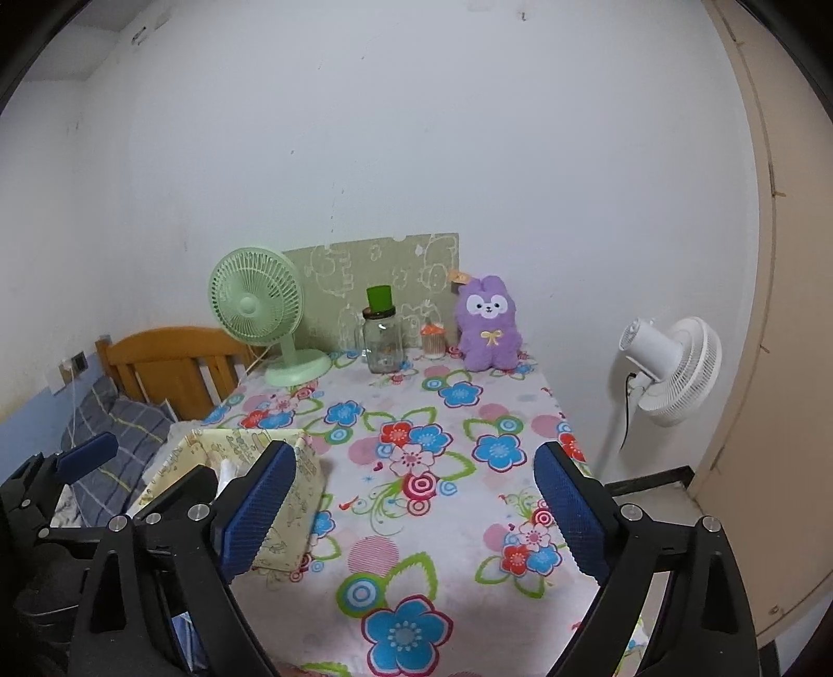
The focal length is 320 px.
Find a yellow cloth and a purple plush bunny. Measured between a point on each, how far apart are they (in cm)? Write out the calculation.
Yellow cloth: at (281, 551), depth ≈ 25.7 cm
Purple plush bunny: at (490, 339), depth ≈ 65.5 cm
Gap in the image plane ≈ 36.9 cm
Depth gap = 65.5 - 25.7 = 39.8 cm
Distance = sqrt(gap in the image plane^2 + depth gap^2) = sqrt(36.9^2 + 39.8^2) = 54.3 cm
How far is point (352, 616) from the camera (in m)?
0.236
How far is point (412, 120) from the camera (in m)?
0.593
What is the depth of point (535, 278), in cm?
73.0
